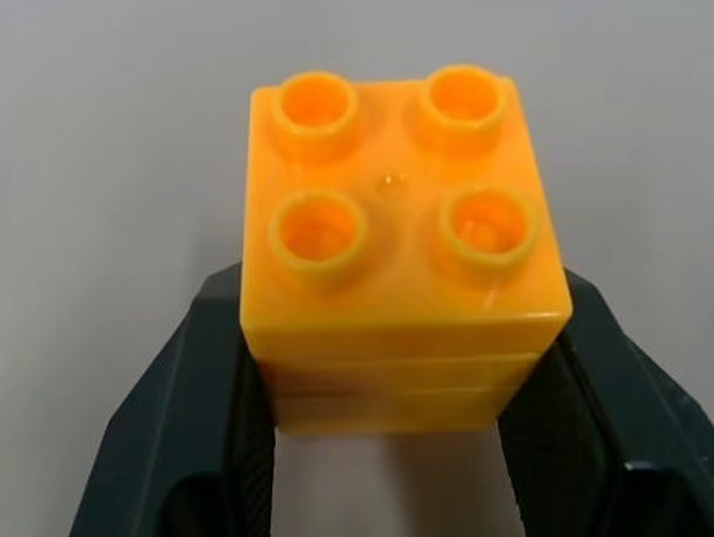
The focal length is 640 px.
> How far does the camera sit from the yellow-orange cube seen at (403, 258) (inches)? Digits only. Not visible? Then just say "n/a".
2.6
